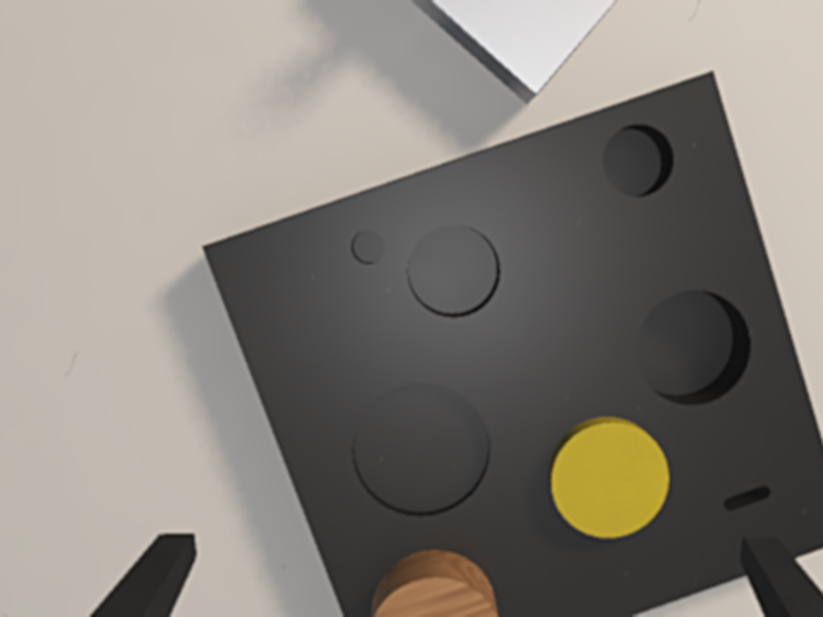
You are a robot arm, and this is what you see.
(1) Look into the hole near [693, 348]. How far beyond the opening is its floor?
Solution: about 1.7 cm
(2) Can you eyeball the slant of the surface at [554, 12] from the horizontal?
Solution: about 0°
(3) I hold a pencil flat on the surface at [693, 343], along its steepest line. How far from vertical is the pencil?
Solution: about 90°
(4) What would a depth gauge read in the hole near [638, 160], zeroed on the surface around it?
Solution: about 1.5 cm
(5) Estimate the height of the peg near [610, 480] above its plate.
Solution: about 0.8 cm
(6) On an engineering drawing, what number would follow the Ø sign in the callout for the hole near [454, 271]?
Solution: about 3.0 cm
